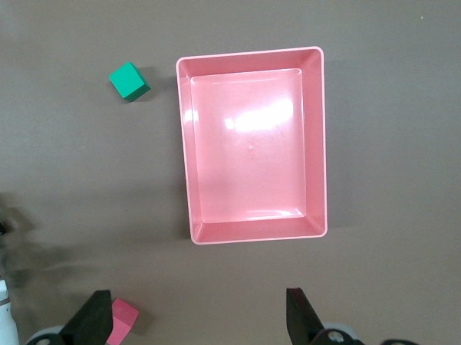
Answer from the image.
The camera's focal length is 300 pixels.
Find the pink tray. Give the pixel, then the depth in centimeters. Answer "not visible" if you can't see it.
(251, 56), 49.7 cm
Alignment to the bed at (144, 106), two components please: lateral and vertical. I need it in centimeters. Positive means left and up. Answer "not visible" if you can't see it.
not visible
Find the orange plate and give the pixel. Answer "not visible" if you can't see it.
not visible
